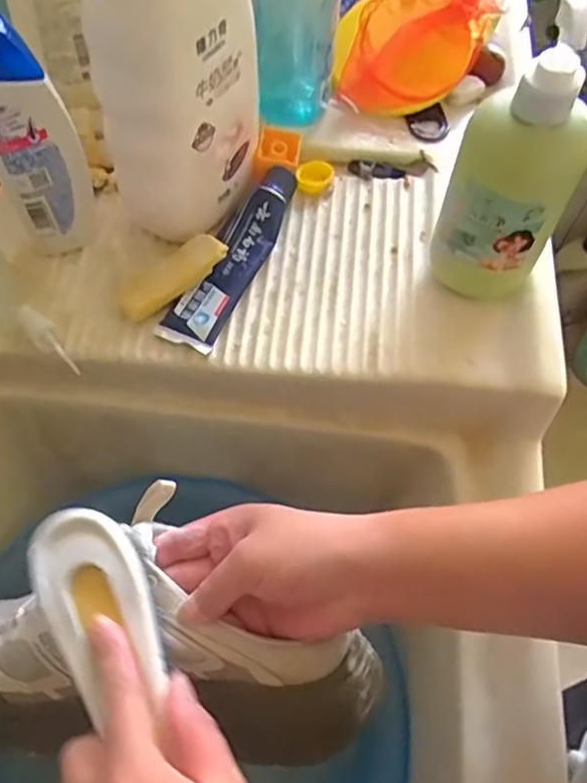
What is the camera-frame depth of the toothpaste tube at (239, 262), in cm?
46.1
